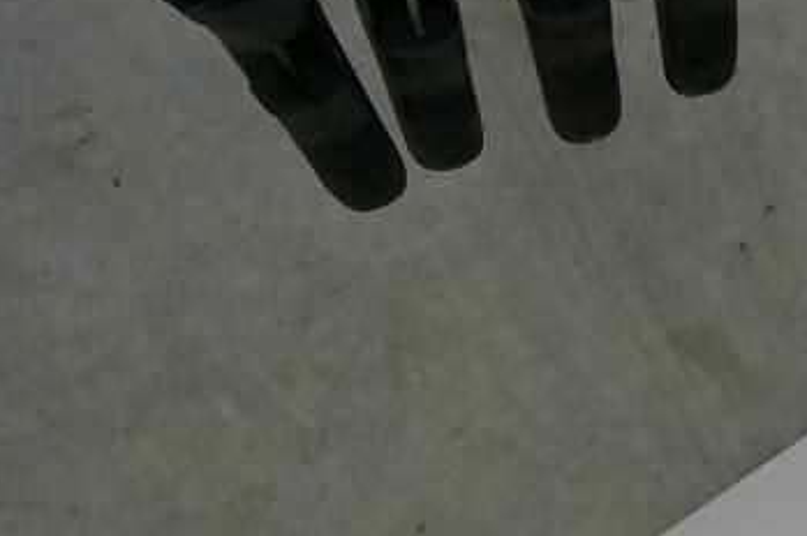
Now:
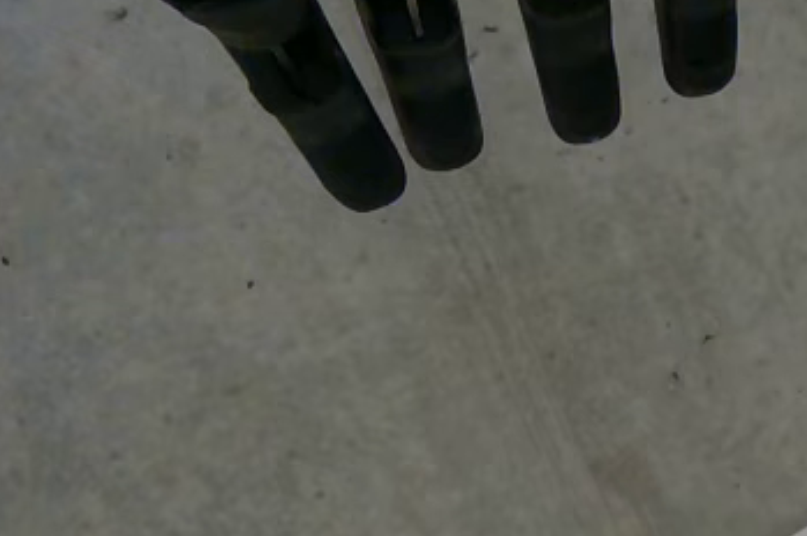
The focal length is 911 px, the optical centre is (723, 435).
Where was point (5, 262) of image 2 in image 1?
[116, 184]
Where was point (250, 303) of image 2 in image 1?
[341, 206]
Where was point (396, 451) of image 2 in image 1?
[490, 338]
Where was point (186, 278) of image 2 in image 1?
[279, 186]
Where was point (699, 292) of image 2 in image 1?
[759, 163]
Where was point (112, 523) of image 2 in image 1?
[244, 421]
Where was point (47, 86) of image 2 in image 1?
[129, 9]
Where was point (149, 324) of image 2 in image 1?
[251, 233]
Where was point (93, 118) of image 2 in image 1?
[175, 37]
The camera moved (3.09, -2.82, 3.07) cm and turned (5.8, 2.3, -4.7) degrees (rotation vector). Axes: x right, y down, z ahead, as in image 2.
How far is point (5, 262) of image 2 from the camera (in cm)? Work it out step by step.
In image 1: (116, 184)
Lens distortion: too large to triangulate
Depth by eye: about 50.7 cm
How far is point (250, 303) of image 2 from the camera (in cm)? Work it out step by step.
In image 1: (341, 206)
Lens distortion: small
Without the rotation = (341, 206) rotated by (-5.8, -2.3, 4.7) degrees = (323, 267)
Parallax in x = 323 - 250 = 73 px
Pixels from centre = 323 - 723 = -400 px
Depth = (focal length * move right - pixels from centre * move ahead) / parallax = (911 * 3.09 - (-400) * 3.07) / 73 = (2814.99 - (-1228)) / 73 = 4042.99 / 73 = 55.4 cm
